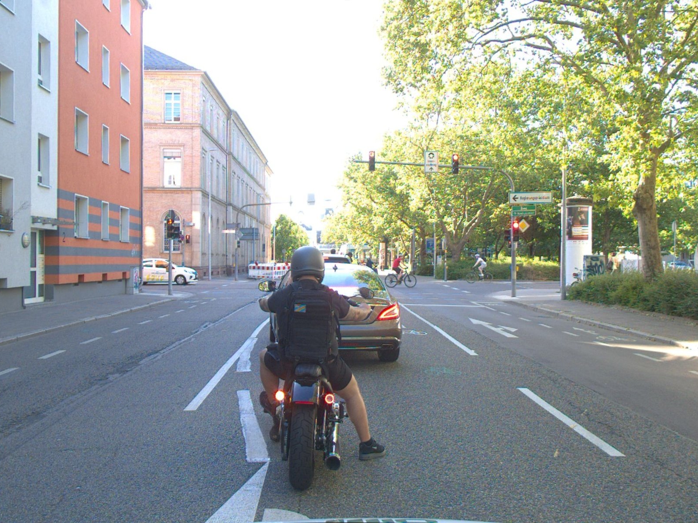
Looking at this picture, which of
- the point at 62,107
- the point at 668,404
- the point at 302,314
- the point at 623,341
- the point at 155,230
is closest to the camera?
the point at 302,314

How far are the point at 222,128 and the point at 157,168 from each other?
11.3 meters

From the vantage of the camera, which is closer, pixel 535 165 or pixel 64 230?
pixel 64 230

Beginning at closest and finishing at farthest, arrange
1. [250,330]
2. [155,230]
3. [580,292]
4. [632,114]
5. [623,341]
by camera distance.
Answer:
[623,341] → [250,330] → [632,114] → [580,292] → [155,230]

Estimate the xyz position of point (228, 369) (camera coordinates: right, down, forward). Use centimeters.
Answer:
(-169, 145, 987)

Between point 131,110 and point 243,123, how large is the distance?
119 ft

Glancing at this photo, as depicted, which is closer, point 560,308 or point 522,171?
point 560,308

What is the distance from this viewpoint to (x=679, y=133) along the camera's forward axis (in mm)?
21526

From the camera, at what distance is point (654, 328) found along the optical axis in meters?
16.1

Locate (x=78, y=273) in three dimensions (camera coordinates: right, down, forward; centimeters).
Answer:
(-903, 40, 2346)

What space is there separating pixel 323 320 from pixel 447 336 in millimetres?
9652

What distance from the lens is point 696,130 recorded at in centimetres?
2099

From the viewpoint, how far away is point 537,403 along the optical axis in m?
7.79

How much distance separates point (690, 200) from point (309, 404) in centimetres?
2056

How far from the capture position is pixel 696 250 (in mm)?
18378

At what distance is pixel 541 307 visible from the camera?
76.9 feet

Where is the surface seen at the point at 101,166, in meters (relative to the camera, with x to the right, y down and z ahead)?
(-9.08, -3.33, 25.79)

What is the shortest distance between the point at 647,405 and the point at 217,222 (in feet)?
162

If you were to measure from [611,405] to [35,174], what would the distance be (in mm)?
17595

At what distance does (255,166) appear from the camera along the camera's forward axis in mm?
79740

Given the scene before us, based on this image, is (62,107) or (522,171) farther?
(522,171)

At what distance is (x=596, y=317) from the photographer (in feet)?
63.0

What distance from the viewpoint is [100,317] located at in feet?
61.0
